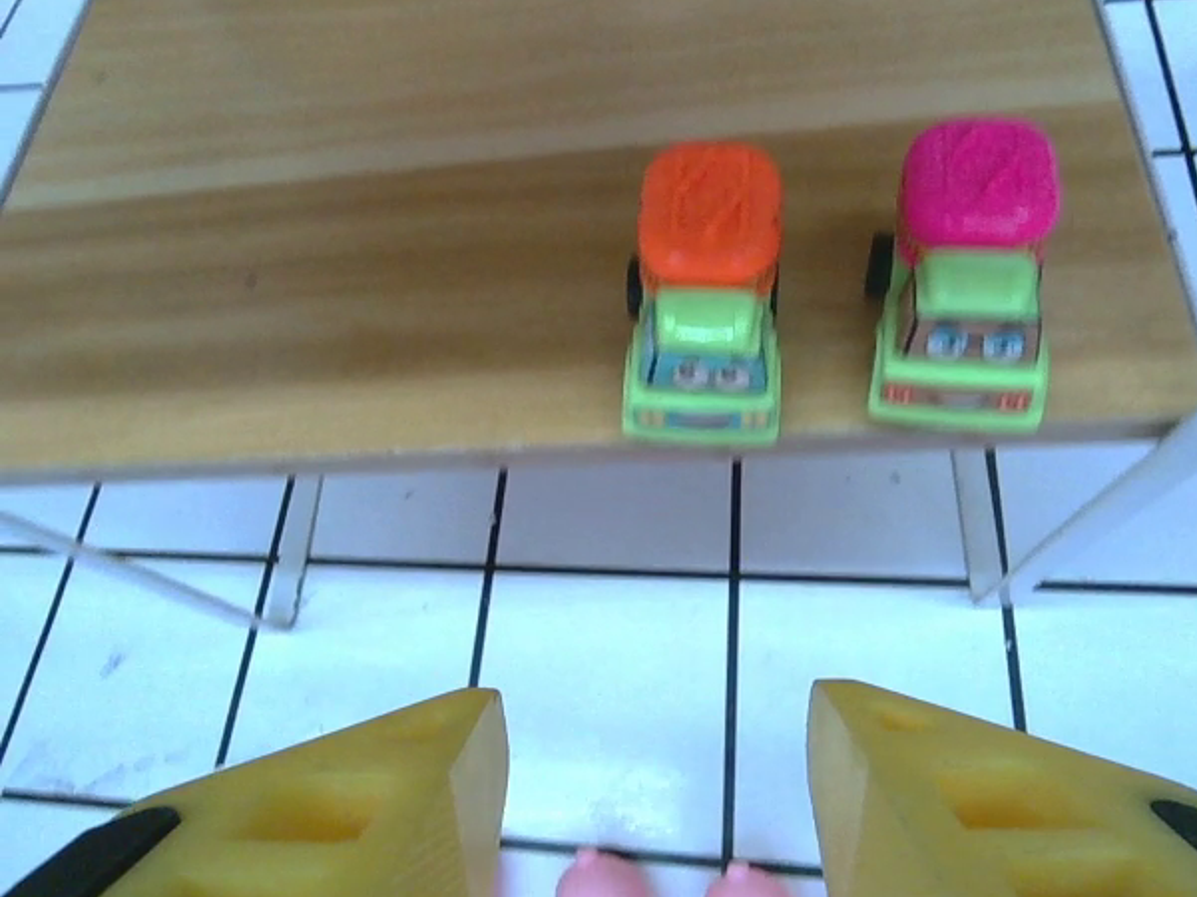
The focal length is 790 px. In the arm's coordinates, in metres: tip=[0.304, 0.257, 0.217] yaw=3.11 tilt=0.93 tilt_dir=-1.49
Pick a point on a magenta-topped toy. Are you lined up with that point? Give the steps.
Magenta-topped toy: at (972, 270)
Where the gripper would land if it went straight down: (746, 791)
Error right in the picture: about 0.052 m
Error up in the picture: about 0.070 m
Picture right, in the arm's axes = (cos(yaw), sin(yaw)) = (cos(3.11), sin(3.11)) = (-1.000, 0.032)
Picture up, in the arm's axes = (-sin(yaw), cos(yaw)) = (-0.032, -1.000)
Move = error right * picture right + error up * picture up = 0.052 * (-1.000, 0.032) + 0.070 * (-0.032, -1.000) = (-0.054, -0.068) m
New position = tip + move = (0.304, 0.257) + (-0.054, -0.068) = (0.250, 0.189) m
Distance to move = sqrt((-0.054)^2 + (-0.068)^2) = 0.087 m
Lined up (within 0.02 m)? 0.087 >= 0.02, so no
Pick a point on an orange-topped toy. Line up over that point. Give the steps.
Orange-topped toy: at (706, 290)
Where the gripper would land if it went straight down: (746, 791)
Error right in the picture: about 0.008 m, ignoring height (the point only appears left of the landing spot because of the viewpoint)
Error up in the picture: about 0.071 m
Picture right, in the arm's axes = (cos(yaw), sin(yaw)) = (cos(3.11), sin(3.11)) = (-1.000, 0.032)
Picture up, in the arm's axes = (-sin(yaw), cos(yaw)) = (-0.032, -1.000)
Move = error right * picture right + error up * picture up = 0.008 * (-1.000, 0.032) + 0.071 * (-0.032, -1.000) = (-0.010, -0.071) m
New position = tip + move = (0.304, 0.257) + (-0.010, -0.071) = (0.294, 0.186) m
Distance to move = sqrt((-0.010)^2 + (-0.071)^2) = 0.072 m
Lined up to begin with (within 0.02 m)? 0.072 >= 0.02, so no
